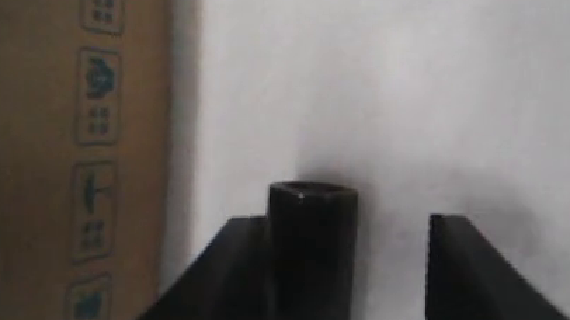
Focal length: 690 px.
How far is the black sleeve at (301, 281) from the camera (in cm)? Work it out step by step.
Actual size ≈ 1.5 cm
Edge pixels: (273, 281), (352, 281)
Size in pixels = 352 - 273 = 79 px
Depth = focal length * actual size / size in pixels = 690 * 1.5 / 79 = 13.1 cm
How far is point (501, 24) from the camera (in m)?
0.13
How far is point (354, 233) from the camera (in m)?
0.14
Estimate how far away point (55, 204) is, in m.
0.12
